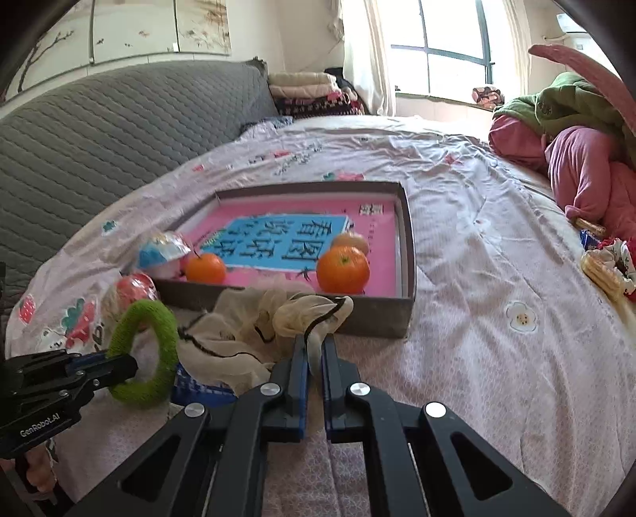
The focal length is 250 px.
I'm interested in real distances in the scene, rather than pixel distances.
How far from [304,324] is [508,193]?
42.5cm

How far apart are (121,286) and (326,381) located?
195 mm

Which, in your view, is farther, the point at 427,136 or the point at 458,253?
the point at 427,136

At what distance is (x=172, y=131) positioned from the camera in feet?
2.52

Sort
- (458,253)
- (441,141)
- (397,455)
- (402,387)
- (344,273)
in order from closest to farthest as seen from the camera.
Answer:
(397,455)
(402,387)
(344,273)
(458,253)
(441,141)

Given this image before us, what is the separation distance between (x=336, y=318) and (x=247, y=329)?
0.05 metres

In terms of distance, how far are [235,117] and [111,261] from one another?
121.2cm

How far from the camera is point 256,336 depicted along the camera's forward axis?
0.416 feet

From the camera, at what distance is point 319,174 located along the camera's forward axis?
17.43 inches

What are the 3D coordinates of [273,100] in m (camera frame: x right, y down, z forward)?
(-0.331, -1.388, 1.510)

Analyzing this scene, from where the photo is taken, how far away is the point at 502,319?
15.4cm

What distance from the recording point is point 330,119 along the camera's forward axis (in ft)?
4.33

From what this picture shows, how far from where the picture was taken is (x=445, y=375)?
12.9cm

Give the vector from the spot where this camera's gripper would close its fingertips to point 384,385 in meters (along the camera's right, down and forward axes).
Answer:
(0.040, 0.028, 0.004)

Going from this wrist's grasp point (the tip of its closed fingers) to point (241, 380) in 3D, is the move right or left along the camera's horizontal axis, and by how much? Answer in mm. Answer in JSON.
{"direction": "left", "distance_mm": 35}

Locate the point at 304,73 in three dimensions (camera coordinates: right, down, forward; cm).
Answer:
(-8.9, -158.1, 139.0)

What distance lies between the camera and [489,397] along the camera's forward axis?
0.11 metres

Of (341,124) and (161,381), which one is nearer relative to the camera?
(161,381)

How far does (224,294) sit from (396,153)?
0.55 m

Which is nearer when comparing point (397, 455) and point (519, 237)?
point (397, 455)

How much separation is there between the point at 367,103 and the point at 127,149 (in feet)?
7.28

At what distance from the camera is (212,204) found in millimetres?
371

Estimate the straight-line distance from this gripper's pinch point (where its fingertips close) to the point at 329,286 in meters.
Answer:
0.06

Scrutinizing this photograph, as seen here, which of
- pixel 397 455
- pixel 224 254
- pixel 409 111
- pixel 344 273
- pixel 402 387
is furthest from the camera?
pixel 409 111

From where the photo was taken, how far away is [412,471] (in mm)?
41

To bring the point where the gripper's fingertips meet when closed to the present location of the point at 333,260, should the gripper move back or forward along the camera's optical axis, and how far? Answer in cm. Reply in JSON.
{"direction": "forward", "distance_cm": 4.4}

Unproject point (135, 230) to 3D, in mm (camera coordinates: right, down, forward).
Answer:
(-339, -91, 360)
